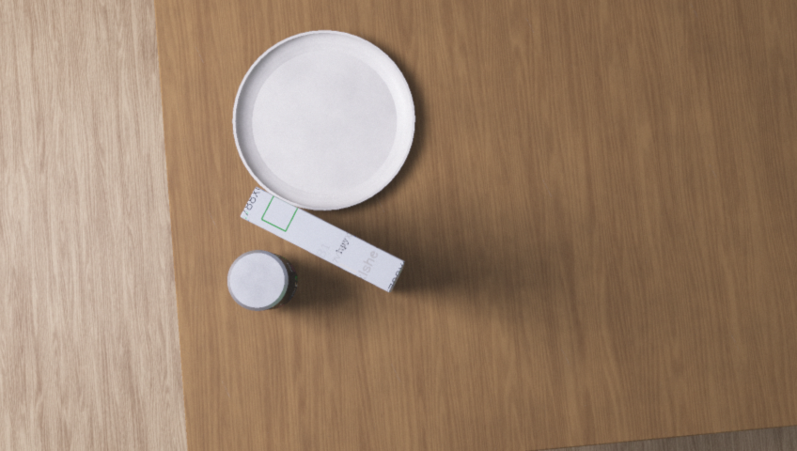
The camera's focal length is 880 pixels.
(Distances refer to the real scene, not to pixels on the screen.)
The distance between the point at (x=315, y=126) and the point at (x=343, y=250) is 0.31 m.
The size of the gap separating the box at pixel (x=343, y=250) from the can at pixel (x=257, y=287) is 0.02 m.
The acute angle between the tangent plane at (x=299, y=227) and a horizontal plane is 0°.
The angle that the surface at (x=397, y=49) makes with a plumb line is 90°.
